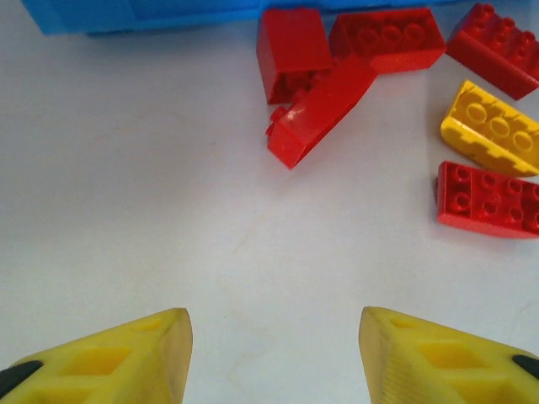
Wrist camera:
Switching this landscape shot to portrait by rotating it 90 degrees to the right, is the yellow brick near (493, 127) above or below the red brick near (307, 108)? below
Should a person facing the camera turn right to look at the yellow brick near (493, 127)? no
